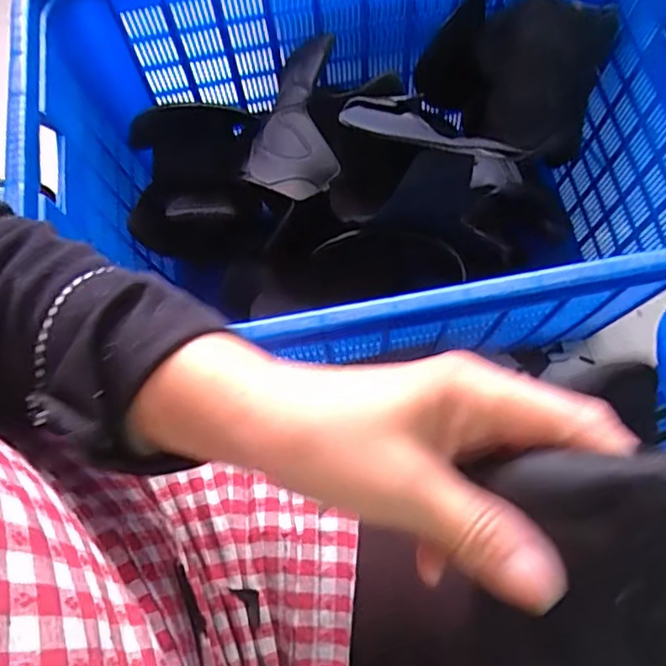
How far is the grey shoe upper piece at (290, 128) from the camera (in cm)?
72.1
